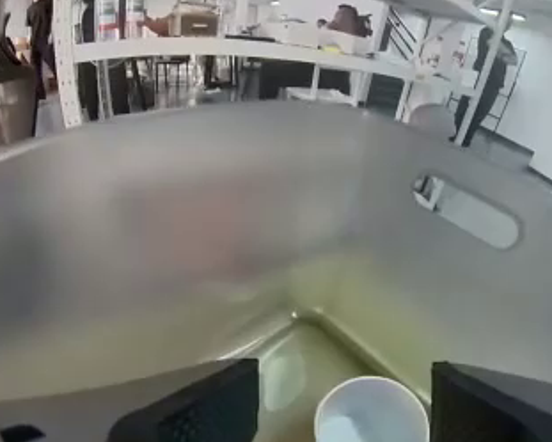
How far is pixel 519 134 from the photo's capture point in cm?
374.2

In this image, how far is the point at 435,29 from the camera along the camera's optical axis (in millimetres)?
1500

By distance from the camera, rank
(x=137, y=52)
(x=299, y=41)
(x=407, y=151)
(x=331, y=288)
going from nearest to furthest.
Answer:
1. (x=407, y=151)
2. (x=331, y=288)
3. (x=137, y=52)
4. (x=299, y=41)

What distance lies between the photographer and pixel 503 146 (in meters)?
4.075

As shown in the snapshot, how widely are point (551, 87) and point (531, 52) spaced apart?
796 millimetres

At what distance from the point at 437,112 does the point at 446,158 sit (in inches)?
64.94

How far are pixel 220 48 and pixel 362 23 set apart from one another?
198.7 cm

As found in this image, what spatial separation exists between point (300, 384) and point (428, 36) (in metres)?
2.312

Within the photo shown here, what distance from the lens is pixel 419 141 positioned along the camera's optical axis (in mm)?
169

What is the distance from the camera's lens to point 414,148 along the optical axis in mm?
173

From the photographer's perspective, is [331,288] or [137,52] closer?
[331,288]

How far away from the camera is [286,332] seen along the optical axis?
30.3 centimetres

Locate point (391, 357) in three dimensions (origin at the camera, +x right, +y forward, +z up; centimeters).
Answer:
(12.0, 24.9, -14.9)

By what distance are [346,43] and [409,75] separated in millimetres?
346

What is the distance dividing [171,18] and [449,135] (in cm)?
158.7

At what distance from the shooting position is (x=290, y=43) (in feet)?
3.000

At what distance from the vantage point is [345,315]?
295 millimetres

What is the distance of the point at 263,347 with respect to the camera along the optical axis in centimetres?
28.7

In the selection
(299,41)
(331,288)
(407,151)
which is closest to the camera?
(407,151)

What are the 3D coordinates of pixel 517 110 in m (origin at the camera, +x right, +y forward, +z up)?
(4.515, 3.676, 2.271)

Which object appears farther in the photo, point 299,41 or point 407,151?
point 299,41

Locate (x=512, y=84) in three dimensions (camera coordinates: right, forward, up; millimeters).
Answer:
(4390, 3628, 2806)
